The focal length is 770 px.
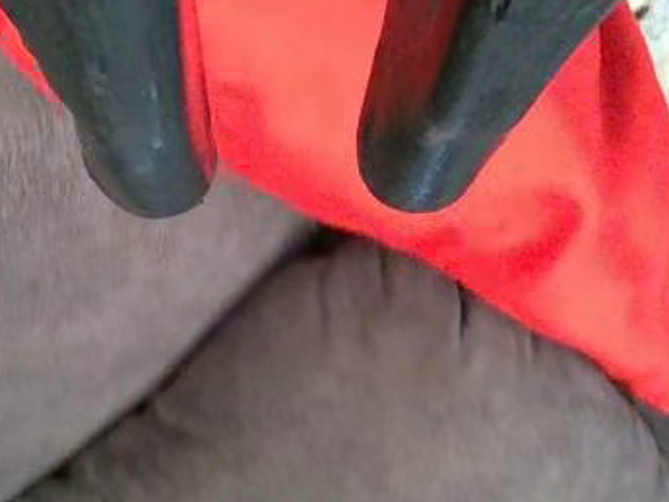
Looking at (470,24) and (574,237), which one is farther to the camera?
(574,237)

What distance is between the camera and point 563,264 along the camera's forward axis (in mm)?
294

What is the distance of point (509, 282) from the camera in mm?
311

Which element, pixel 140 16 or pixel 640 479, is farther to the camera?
pixel 640 479

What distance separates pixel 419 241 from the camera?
0.302 meters

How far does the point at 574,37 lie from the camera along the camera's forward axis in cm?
6.8

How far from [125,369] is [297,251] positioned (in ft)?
0.318

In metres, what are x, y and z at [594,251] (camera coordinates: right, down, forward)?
(0.096, 0.000, 0.299)

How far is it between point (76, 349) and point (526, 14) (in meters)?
0.295

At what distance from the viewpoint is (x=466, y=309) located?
338 mm

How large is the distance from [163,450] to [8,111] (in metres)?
0.180

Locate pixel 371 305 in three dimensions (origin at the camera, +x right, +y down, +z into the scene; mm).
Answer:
(15, 23, 335)

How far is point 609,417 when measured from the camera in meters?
0.372

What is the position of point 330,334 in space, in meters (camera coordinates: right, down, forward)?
(-0.002, 0.036, 0.335)

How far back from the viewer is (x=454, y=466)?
0.332m

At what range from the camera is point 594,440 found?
36.0 cm

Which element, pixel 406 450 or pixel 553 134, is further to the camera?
pixel 406 450

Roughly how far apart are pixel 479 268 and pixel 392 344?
0.049m

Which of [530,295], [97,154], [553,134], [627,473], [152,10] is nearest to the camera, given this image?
[152,10]

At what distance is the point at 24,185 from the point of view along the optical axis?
0.260 metres

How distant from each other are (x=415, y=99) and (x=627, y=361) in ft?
1.055

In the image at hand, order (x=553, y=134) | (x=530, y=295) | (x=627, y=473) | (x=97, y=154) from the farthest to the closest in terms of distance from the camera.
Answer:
1. (x=627, y=473)
2. (x=530, y=295)
3. (x=553, y=134)
4. (x=97, y=154)

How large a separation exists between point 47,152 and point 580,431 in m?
0.254
